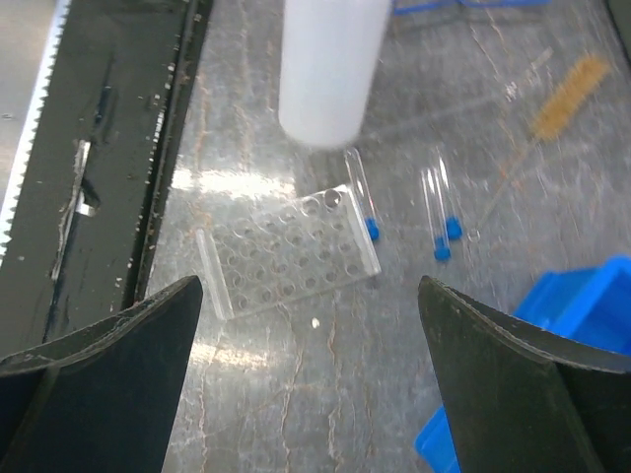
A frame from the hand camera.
Q: Would moving the gripper left in the camera's view bring it closer to the tan bristle brush located at (588, 73)?
A: no
Q: To bring the blue bin located at (579, 304) to the middle of the view, should the image content be dragged left or right?
A: left
